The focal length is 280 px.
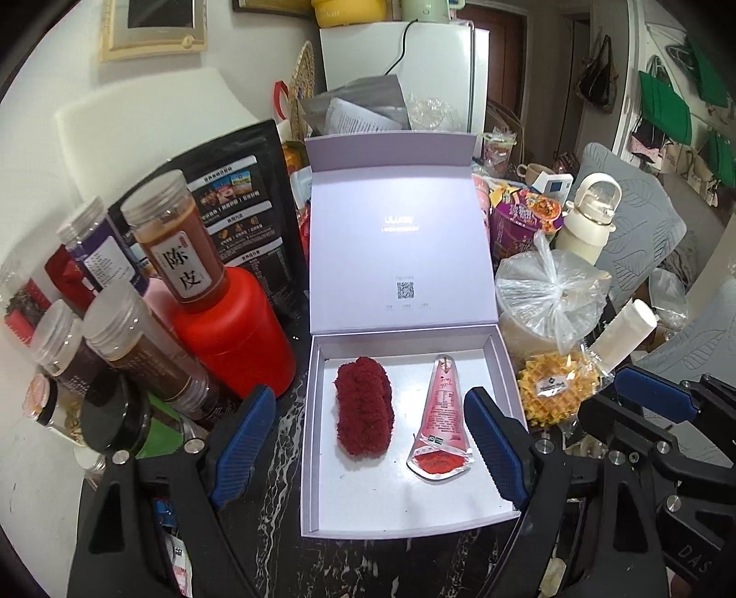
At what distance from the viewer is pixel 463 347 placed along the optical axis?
1.137 feet

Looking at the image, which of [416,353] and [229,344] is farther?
[416,353]

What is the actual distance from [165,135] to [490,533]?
0.650 m

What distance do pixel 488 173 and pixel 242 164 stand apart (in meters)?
0.616

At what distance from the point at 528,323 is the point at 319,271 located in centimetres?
24.7

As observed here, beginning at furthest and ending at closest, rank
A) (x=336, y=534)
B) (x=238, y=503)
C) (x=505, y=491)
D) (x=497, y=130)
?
(x=497, y=130)
(x=238, y=503)
(x=336, y=534)
(x=505, y=491)

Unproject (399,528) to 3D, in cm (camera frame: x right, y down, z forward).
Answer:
(3.3, 22.4, 22.7)

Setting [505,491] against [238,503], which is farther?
[238,503]

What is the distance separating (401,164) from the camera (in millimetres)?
346

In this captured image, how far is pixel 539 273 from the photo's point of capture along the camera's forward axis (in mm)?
299

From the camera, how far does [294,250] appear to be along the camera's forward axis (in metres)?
0.336

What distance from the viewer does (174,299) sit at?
23.9 centimetres

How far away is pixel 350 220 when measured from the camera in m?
0.337

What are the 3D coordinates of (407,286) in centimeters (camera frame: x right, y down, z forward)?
(4.7, -2.8, 32.1)

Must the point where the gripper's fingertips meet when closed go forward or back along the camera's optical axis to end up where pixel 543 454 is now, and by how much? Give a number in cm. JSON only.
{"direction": "back", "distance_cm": 6.7}

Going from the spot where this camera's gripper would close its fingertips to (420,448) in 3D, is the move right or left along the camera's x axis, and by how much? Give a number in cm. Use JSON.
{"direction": "right", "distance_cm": 5.8}

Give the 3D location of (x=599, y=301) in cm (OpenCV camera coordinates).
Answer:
(28.7, -1.2, 26.1)

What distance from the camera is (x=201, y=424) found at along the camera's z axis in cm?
24.0

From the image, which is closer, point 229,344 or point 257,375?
point 229,344

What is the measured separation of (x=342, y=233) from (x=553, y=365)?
30.1 centimetres

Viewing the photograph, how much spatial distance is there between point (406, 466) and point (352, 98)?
55.0 centimetres

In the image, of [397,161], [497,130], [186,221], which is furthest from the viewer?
[497,130]

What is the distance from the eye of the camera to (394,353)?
351mm

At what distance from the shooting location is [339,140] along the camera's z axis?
30.8 cm

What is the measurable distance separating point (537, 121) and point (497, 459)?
11.972ft

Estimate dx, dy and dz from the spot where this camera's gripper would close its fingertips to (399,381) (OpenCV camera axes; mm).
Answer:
(40, 51, 205)

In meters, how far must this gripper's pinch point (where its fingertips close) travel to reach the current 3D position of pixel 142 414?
0.171
